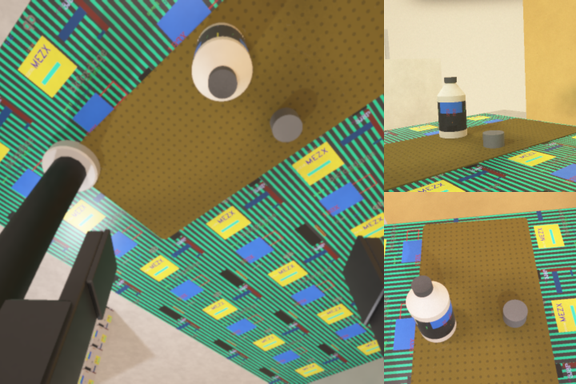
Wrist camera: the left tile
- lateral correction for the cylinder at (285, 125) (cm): right 11
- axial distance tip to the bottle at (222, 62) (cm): 28
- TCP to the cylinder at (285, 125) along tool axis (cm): 37
